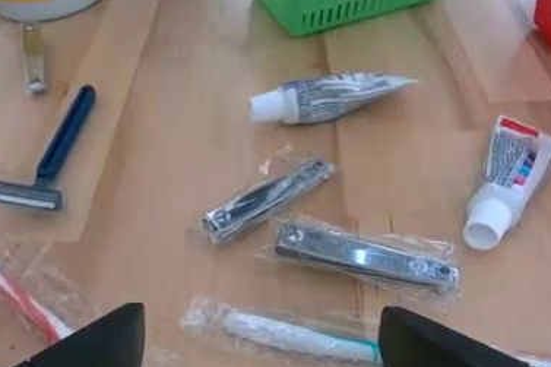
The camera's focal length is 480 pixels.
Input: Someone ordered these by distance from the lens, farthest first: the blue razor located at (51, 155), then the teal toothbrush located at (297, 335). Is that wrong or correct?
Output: correct
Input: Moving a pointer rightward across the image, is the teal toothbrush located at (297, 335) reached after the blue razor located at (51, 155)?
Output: yes
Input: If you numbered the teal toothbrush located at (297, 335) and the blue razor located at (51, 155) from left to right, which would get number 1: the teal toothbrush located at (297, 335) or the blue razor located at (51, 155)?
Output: the blue razor
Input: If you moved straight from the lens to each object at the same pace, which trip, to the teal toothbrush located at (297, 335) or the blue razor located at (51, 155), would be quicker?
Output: the teal toothbrush
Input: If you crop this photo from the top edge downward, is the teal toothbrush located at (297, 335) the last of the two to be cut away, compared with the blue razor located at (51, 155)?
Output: yes
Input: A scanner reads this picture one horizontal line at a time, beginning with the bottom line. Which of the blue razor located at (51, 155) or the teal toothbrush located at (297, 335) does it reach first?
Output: the teal toothbrush
